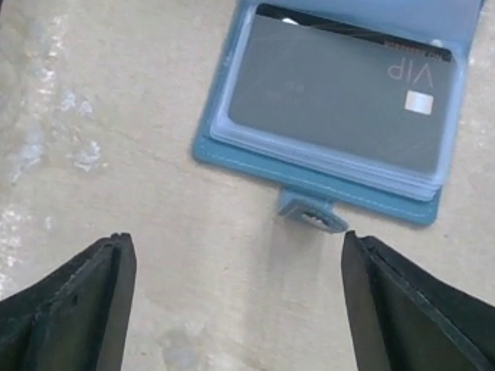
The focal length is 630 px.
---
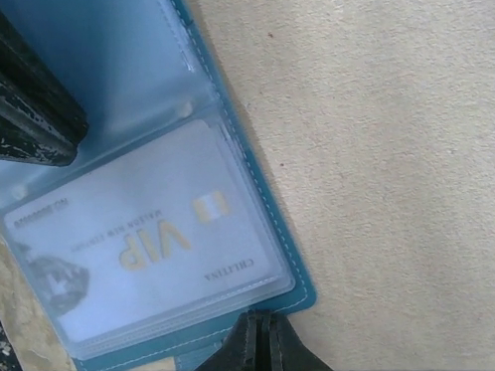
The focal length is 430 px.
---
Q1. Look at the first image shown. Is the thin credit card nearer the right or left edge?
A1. Right

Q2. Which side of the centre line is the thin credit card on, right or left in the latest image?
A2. Left

